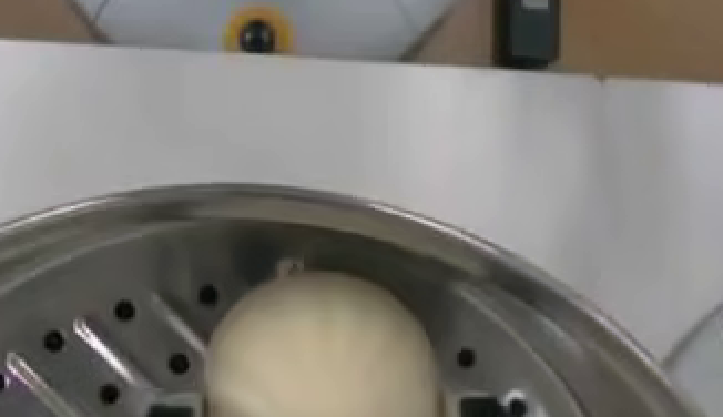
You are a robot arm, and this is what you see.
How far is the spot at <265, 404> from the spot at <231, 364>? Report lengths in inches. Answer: 0.7 inches
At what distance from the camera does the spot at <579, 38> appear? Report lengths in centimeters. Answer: 123.9 centimeters
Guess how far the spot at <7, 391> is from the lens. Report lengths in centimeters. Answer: 22.2 centimeters
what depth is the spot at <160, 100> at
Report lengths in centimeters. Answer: 38.3 centimeters
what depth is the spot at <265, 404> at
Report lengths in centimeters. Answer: 22.7 centimeters
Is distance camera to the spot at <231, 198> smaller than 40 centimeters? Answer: yes
